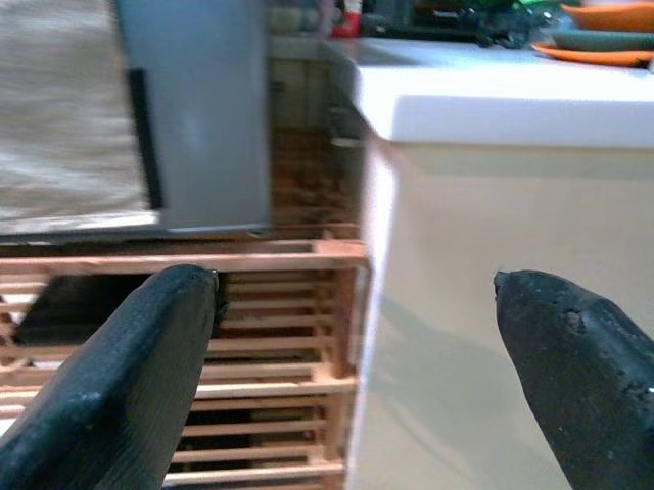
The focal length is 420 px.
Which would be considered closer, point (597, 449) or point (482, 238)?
point (597, 449)

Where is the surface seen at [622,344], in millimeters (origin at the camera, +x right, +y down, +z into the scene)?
(46, 16, 64)

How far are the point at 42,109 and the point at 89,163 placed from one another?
5.1 centimetres

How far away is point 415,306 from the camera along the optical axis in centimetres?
43.0

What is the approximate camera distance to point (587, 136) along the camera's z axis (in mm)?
330

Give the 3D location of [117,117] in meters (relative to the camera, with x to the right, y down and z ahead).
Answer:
(-0.172, -0.101, 0.338)

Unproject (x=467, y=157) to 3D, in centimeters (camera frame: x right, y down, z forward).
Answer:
(11.5, -6.8, 33.6)

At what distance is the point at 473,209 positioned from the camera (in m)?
0.37

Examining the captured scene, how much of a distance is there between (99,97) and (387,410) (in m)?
0.46

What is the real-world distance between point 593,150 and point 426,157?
13.7 cm

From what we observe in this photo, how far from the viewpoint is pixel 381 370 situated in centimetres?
48.0

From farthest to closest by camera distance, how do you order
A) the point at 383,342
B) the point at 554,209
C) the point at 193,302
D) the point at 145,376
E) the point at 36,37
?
1. the point at 383,342
2. the point at 554,209
3. the point at 36,37
4. the point at 193,302
5. the point at 145,376

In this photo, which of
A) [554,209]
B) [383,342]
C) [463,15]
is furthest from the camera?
[463,15]

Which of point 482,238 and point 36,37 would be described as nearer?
point 36,37

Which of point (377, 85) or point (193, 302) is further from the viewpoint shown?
point (377, 85)

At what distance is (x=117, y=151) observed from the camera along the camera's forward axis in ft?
1.16

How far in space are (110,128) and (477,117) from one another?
0.30 meters

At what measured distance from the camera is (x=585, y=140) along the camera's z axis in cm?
33.2

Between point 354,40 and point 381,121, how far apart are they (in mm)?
591

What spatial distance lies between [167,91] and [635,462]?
0.36 m

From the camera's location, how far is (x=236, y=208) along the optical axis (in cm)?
40.2

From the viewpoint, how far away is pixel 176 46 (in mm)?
321

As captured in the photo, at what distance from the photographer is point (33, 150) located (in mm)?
343
